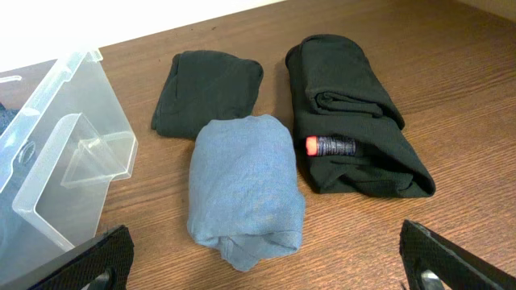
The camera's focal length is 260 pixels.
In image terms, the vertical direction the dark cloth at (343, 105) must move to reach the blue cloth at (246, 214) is down.
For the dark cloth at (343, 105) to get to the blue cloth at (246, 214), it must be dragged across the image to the left.
